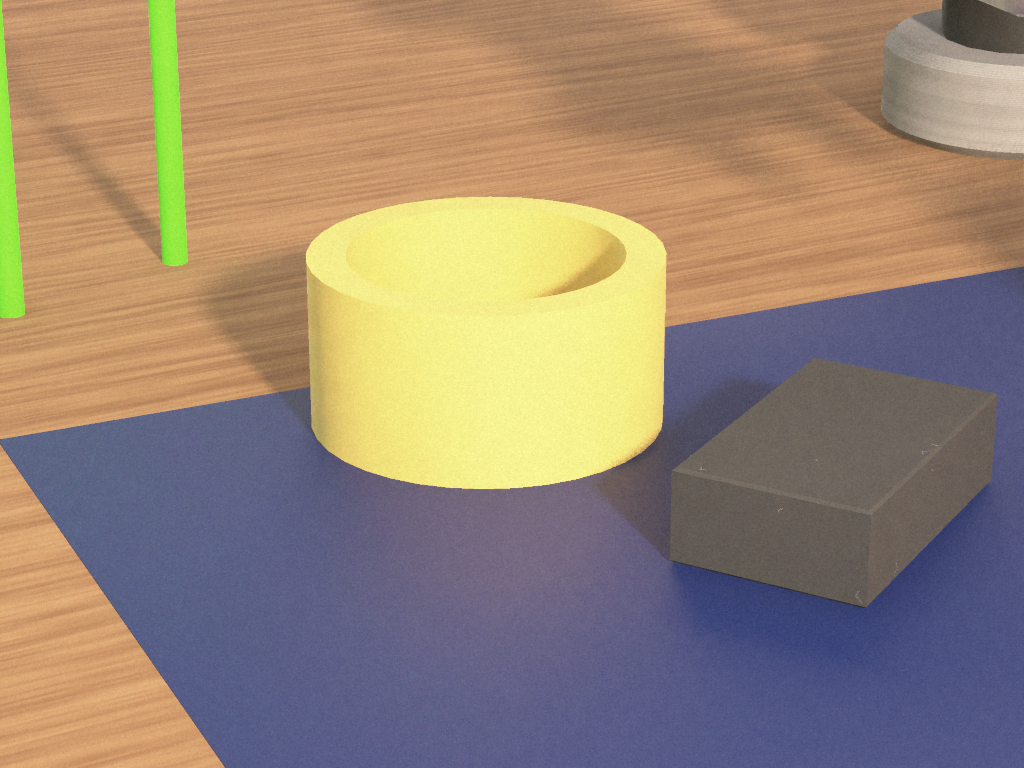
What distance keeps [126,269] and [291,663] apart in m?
0.276

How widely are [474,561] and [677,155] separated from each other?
34.4 centimetres

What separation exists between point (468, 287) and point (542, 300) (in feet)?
0.266

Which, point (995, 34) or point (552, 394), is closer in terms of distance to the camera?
point (552, 394)

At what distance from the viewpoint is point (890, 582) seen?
0.629 meters

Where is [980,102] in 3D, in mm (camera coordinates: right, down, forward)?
(168, -101, 940)

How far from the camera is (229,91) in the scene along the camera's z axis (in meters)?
1.034

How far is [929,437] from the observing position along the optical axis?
648 millimetres

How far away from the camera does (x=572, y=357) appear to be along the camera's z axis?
2.210 ft

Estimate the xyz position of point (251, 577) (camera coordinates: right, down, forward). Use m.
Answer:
(-0.063, 0.047, 0.634)

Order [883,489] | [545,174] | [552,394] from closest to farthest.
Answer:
1. [883,489]
2. [552,394]
3. [545,174]

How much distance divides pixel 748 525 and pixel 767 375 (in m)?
0.135

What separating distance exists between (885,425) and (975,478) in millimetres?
34

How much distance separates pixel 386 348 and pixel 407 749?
14.6 centimetres

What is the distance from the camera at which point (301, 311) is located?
805mm

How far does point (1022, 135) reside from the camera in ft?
3.083

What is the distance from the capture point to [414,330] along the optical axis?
0.669m

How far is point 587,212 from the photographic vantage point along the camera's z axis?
2.429ft

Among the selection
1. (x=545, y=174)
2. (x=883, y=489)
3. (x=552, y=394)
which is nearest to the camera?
(x=883, y=489)

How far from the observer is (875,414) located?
26.06 inches

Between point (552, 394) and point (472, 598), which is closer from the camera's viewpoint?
point (472, 598)

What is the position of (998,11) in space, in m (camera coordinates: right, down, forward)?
(0.176, -0.134, 0.947)
